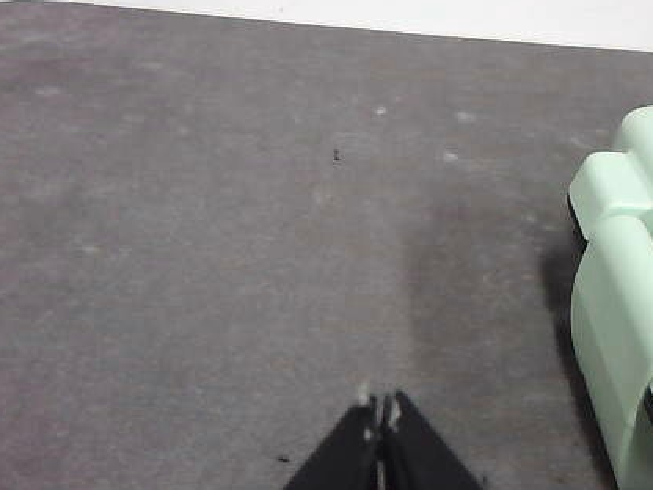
Query: What's the distance from my viewpoint to the spot at pixel x=134, y=55? Measure in inches.
Result: 23.2 inches.
Query: Could you tell me how far apart the spot at pixel x=35, y=259 and the spot at pixel x=584, y=460 really are? Measure in inches.
Result: 10.3 inches.
Query: Please give distance of the spot at pixel x=278, y=341 from the spot at pixel x=149, y=101. Measure in inches.
Result: 10.6 inches.
Query: Going by depth from the camera, is the spot at pixel x=281, y=118 the nearer one relative to the spot at pixel x=584, y=460? Return a boolean.
Result: False
